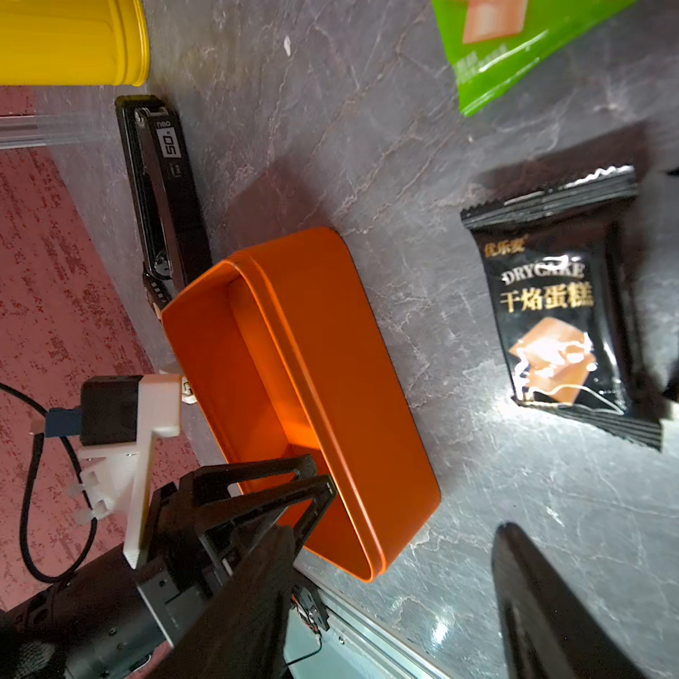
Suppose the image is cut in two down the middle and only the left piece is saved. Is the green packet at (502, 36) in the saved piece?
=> no
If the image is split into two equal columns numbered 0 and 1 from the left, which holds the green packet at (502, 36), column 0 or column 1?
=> column 1
